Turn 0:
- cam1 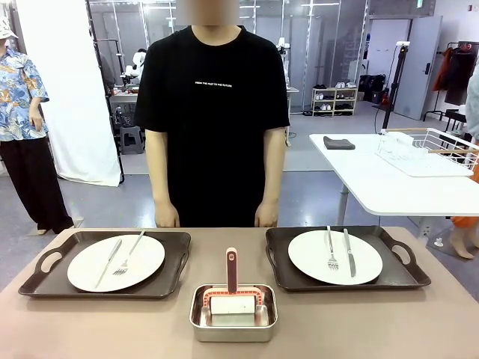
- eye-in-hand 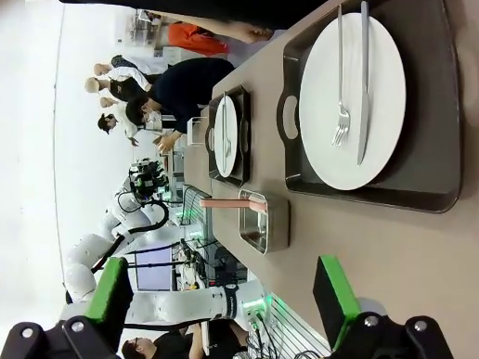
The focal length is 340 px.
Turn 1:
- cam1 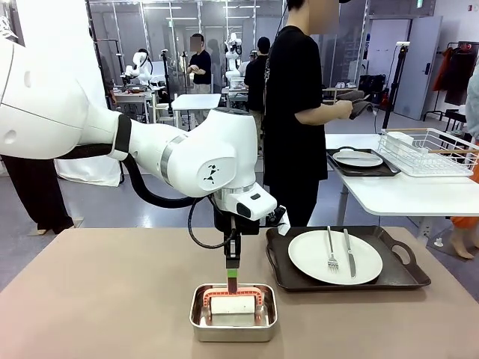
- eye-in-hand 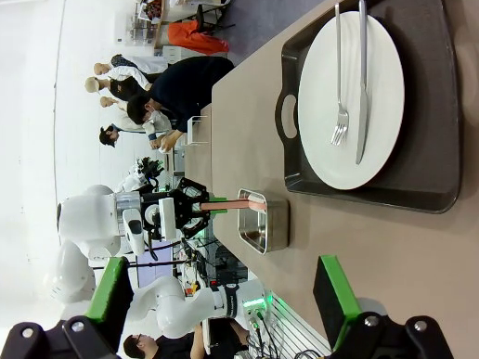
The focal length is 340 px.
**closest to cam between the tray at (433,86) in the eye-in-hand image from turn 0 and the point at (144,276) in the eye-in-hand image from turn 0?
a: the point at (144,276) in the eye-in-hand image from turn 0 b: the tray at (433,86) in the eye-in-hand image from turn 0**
b

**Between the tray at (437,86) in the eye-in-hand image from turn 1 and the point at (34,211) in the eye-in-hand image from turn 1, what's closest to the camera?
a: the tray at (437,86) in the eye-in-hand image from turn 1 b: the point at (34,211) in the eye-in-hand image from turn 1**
a

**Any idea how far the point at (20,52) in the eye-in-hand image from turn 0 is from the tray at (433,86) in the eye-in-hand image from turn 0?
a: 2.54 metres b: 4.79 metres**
b

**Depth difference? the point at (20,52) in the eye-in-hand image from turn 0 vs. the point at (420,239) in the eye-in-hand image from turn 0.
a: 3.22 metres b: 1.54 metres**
a

